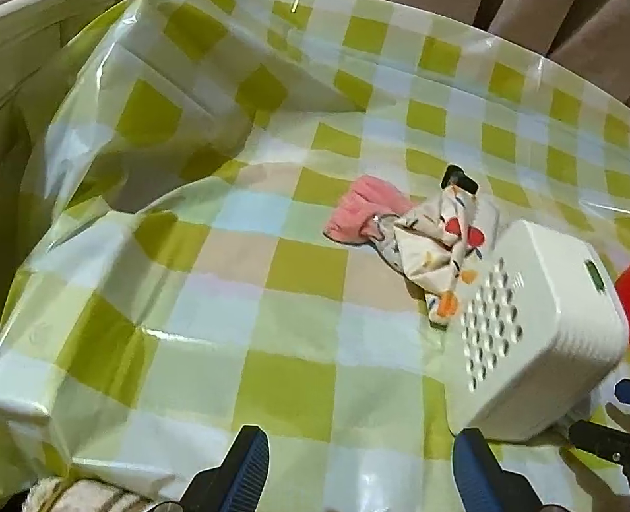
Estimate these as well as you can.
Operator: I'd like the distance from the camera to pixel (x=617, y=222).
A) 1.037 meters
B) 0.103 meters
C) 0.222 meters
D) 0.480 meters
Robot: D
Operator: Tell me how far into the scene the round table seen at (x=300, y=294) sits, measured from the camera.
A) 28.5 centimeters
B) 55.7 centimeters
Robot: A
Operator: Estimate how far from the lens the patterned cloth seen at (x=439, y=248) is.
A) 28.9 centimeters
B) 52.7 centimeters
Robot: A
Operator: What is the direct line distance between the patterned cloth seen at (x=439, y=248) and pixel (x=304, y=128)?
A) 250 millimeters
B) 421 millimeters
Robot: A
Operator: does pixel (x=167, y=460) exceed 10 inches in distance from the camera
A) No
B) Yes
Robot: A
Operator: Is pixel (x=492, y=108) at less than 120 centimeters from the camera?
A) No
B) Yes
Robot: B
